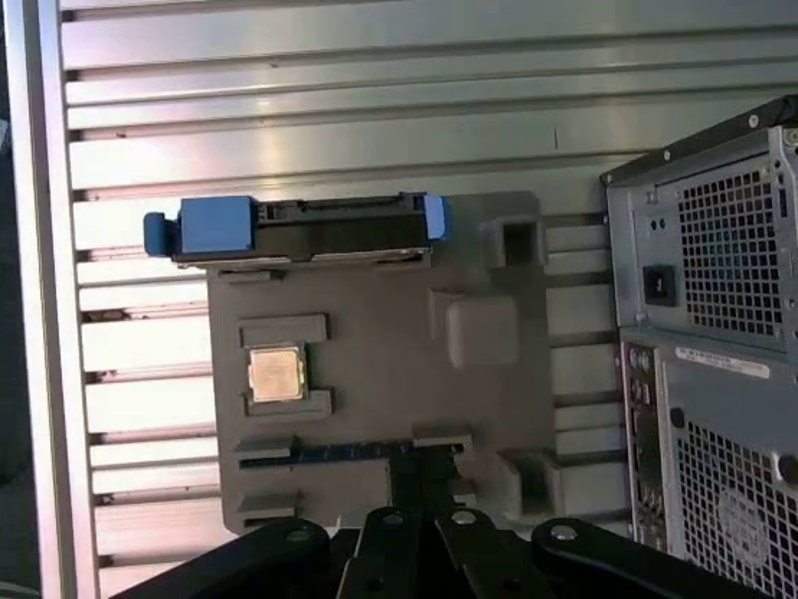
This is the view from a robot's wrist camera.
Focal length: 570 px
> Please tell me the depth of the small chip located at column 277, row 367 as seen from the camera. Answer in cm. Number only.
35.2
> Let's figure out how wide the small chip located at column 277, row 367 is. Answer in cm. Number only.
3.4
